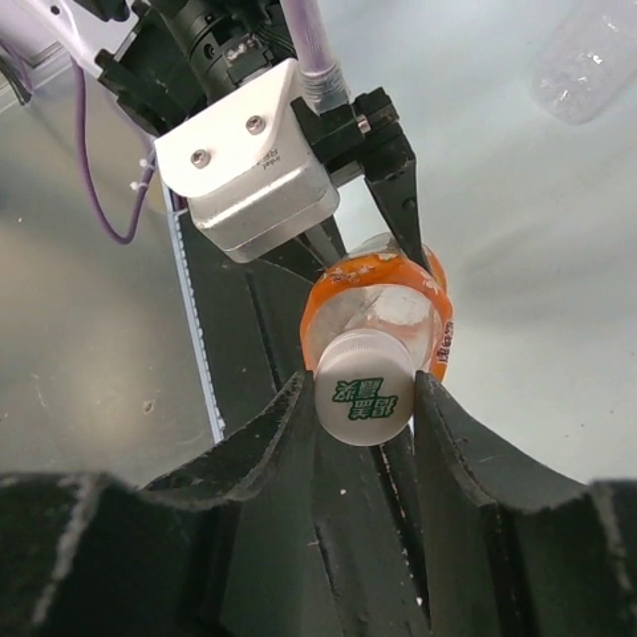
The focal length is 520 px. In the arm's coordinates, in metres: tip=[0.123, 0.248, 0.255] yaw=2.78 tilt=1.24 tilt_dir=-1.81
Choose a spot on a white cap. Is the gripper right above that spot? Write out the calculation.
White cap: pixel (366, 368)
Where the gripper would land: (366, 380)
Offset right in the picture ≈ 0.004 m
Offset up in the picture ≈ 0.000 m
Picture right, in the arm's axes = (cos(yaw), sin(yaw)) = (cos(2.78), sin(2.78)) = (-0.935, 0.354)
Picture up, in the arm's axes = (-sin(yaw), cos(yaw)) = (-0.354, -0.935)
Move = offset right × picture right + offset up × picture up = 0.004 × (-0.935, 0.354) + 0.000 × (-0.354, -0.935) = (-0.004, 0.001) m
Target = tip + move = (0.123, 0.248) + (-0.004, 0.001) = (0.119, 0.249) m
Distance to move = √((-0.004)² + 0.001²) = 0.004 m
Lined up (within 0.02 m)? 0.004 < 0.02, so yes
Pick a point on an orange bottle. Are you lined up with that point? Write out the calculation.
Orange bottle: pixel (362, 397)
Where the gripper would land: (366, 380)
Offset right in the picture ≈ 0.001 m
Offset up in the picture ≈ -0.006 m
Picture right, in the arm's axes = (cos(yaw), sin(yaw)) = (cos(2.78), sin(2.78)) = (-0.935, 0.354)
Picture up, in the arm's axes = (-sin(yaw), cos(yaw)) = (-0.354, -0.935)
Move = offset right × picture right + offset up × picture up = 0.001 × (-0.935, 0.354) + (-0.006) × (-0.354, -0.935) = (0.001, 0.006) m
Target = tip + move = (0.123, 0.248) + (0.001, 0.006) = (0.124, 0.254) m
Distance to move = √(0.001² + 0.006²) = 0.006 m
Lined up (within 0.02 m)? 0.006 < 0.02, so yes
